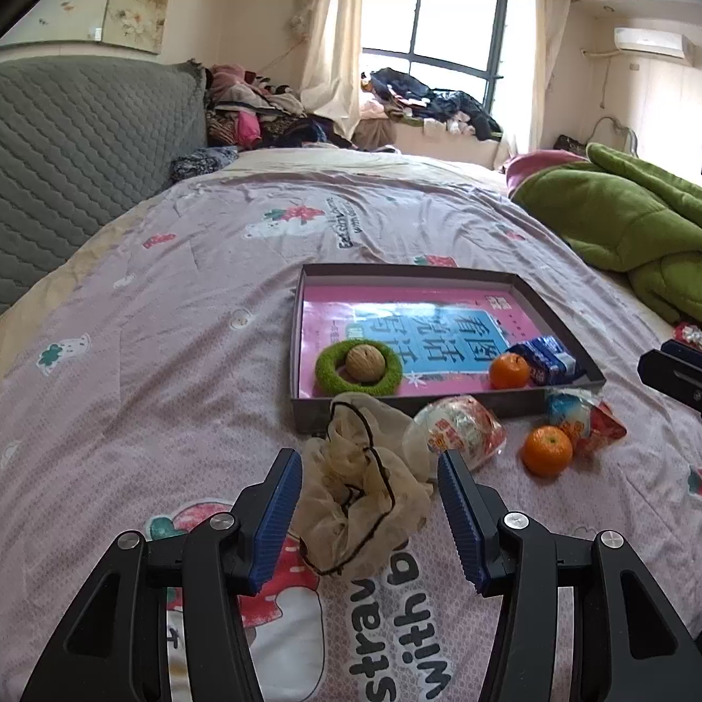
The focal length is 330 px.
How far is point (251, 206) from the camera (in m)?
0.602
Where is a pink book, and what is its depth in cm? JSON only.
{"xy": [432, 330], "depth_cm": 35.7}
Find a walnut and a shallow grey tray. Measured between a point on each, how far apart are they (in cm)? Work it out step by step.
Walnut: pixel (359, 366), depth ≈ 27.6 cm
Shallow grey tray: pixel (411, 270), depth ≈ 41.8 cm
Gap across the image ≈ 14.0 cm
Depth gap = 41.8 - 27.6 = 14.2 cm
Straight-line distance = √(gap across the image² + depth gap²) = √(14.0² + 14.2²) = 19.9 cm
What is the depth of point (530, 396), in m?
0.263
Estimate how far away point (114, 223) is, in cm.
56.1
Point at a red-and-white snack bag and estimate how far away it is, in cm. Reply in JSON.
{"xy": [457, 432], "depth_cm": 20.2}
